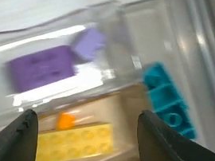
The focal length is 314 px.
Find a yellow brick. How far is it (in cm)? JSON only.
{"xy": [74, 144], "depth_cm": 31.1}
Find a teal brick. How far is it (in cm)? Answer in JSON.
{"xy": [167, 101], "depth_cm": 30.4}
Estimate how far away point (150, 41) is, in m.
0.366
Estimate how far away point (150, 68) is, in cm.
34.3
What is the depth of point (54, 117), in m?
0.325
